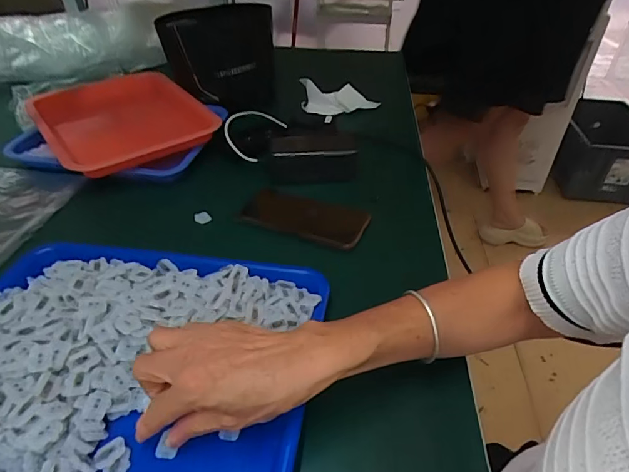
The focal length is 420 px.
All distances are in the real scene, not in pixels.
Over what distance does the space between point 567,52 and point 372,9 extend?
102.6 centimetres

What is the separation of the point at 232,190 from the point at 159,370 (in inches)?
13.34

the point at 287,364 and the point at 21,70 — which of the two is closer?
the point at 287,364

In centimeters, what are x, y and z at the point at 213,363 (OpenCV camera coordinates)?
(-6.8, 8.8, 29.4)

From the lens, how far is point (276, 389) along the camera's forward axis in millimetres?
291

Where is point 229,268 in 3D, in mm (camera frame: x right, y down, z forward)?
(-88, 34, 449)

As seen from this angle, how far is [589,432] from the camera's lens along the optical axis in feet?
0.71

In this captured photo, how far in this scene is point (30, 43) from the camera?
89.3cm

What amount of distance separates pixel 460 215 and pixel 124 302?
1473 millimetres

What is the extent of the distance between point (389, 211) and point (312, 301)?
9.29 inches

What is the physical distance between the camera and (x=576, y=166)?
5.378 ft

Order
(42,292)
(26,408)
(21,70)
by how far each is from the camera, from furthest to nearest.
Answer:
(21,70)
(42,292)
(26,408)

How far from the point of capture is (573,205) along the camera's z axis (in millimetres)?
1716

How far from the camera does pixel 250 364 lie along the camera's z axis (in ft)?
0.97

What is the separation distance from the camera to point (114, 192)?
1.960ft

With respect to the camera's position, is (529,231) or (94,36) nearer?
(94,36)

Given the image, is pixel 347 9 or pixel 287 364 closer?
pixel 287 364

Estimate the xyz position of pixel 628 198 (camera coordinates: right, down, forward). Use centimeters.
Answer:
(133.7, -15.8, 165.7)

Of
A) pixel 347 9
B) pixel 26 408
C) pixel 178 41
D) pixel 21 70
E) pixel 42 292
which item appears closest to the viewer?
pixel 26 408

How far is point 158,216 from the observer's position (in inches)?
22.41

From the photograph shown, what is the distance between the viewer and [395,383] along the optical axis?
0.35 meters

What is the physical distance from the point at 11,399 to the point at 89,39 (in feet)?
2.73

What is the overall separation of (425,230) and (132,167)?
0.42 meters
